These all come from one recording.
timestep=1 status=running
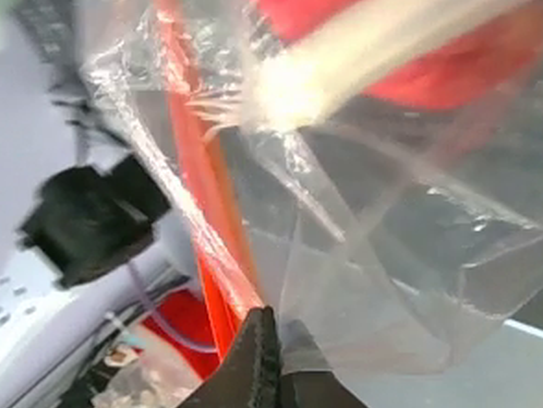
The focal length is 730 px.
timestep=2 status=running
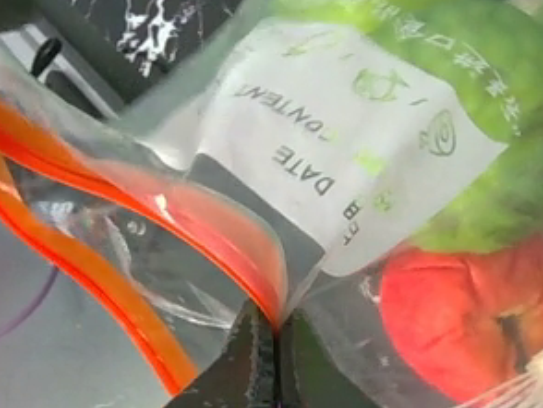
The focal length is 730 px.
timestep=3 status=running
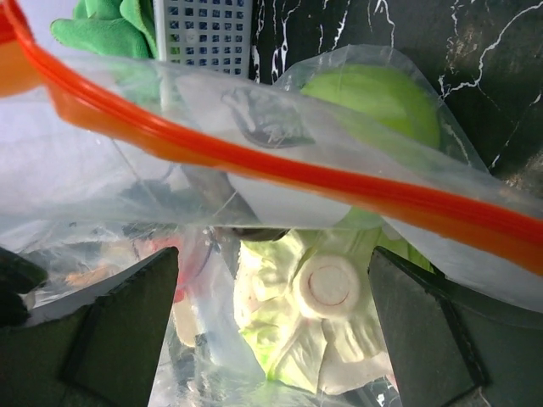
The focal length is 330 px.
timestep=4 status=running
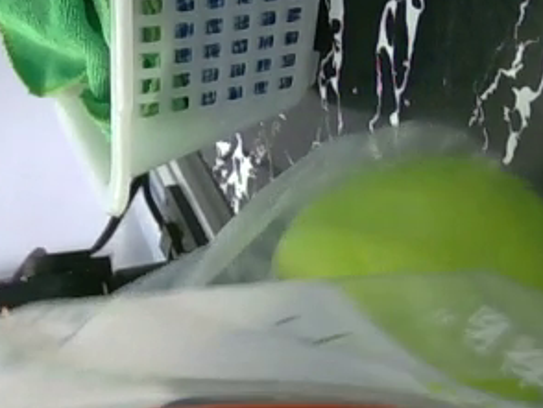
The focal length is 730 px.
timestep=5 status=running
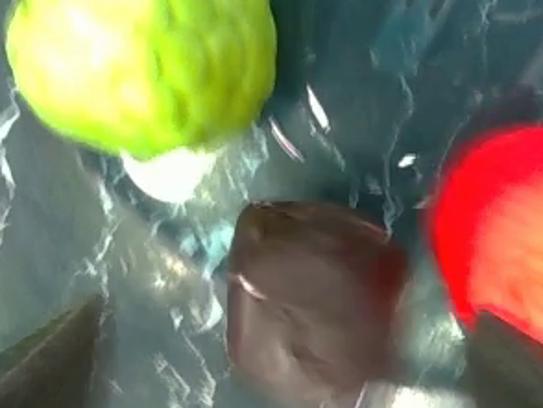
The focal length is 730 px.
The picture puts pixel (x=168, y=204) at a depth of 26.0 cm.
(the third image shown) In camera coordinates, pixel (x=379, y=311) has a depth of 13.3 cm.
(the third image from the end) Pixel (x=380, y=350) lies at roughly 18.4 cm from the camera.
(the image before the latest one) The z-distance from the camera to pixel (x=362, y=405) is 9.1 cm.
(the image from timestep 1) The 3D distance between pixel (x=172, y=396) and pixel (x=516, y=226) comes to 83.3 cm.
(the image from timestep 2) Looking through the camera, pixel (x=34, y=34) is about 66.2 cm away.
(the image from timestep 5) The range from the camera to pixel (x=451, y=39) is 22.2 cm.
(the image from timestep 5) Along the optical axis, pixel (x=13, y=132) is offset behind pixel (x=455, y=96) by 4.7 cm.
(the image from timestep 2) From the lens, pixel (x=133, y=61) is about 56.6 cm away.
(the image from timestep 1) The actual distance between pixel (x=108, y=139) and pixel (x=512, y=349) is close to 54.3 cm.
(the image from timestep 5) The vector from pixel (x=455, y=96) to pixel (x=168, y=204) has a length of 10.6 cm.
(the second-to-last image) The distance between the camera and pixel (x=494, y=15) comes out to 23.3 cm.
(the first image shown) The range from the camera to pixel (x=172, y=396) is 107.7 cm.
